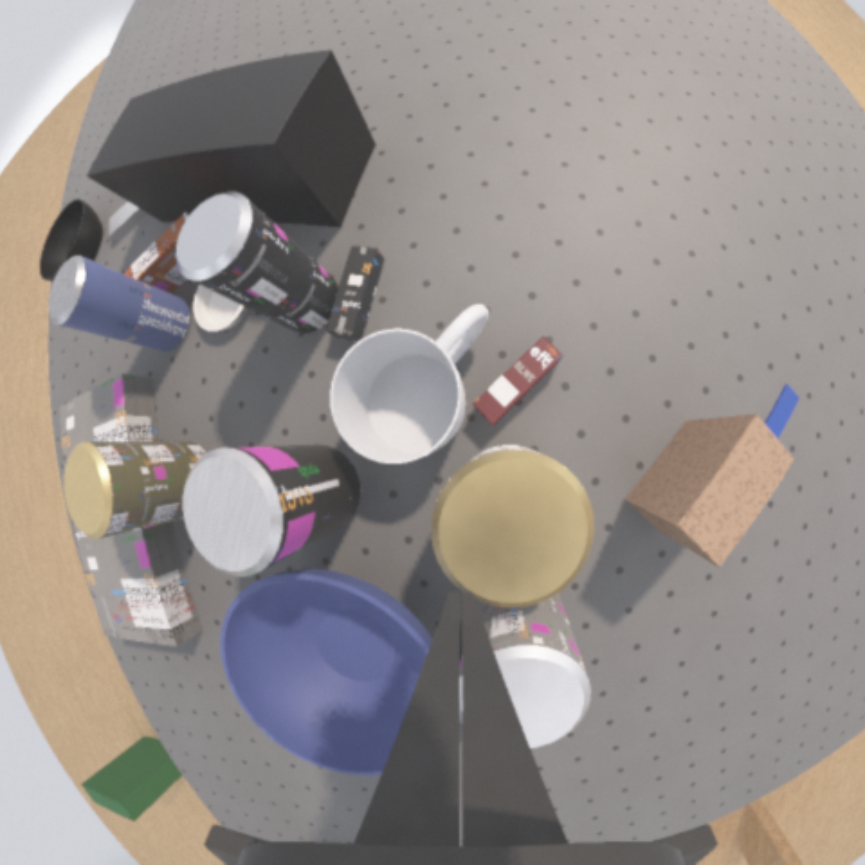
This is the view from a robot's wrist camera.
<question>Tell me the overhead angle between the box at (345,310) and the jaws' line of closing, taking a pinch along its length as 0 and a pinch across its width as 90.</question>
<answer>around 77°</answer>
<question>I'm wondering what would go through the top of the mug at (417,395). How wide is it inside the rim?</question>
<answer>around 7 centimeters</answer>
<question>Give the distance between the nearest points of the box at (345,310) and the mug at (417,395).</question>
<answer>around 3 centimeters</answer>
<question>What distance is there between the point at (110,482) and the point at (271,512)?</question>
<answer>around 13 centimeters</answer>
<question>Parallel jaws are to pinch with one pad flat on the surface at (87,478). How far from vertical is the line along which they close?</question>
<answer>around 0°</answer>
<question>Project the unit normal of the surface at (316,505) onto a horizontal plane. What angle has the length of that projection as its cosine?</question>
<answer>around 0°</answer>
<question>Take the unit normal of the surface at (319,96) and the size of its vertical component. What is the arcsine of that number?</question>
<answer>around 0°</answer>
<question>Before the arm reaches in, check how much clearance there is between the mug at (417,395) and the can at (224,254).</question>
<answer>around 6 centimeters</answer>
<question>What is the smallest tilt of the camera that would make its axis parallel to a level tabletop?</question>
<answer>around 80°</answer>
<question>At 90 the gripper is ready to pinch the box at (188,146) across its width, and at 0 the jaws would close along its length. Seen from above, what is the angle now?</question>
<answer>around 15°</answer>
